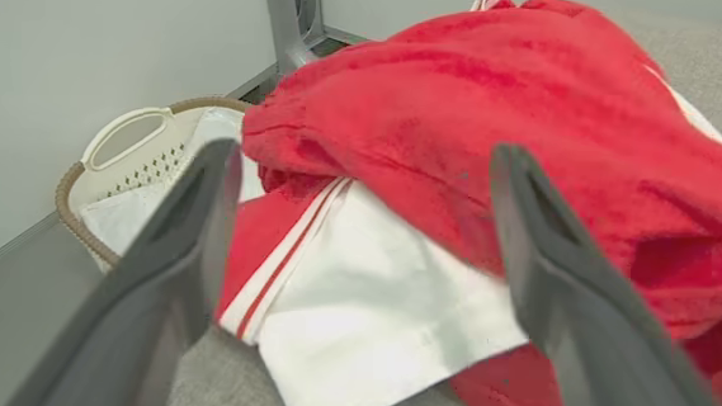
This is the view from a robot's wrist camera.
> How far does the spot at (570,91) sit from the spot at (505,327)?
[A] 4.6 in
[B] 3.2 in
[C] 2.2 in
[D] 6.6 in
B
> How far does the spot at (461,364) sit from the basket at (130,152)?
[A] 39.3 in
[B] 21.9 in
B
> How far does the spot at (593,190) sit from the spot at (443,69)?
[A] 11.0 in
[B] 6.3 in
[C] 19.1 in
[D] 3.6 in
D
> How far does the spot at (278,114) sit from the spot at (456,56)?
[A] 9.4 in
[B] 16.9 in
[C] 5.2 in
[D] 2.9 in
D
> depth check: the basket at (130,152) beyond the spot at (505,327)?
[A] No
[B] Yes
B
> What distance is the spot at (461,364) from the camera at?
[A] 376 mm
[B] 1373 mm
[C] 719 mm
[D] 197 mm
D
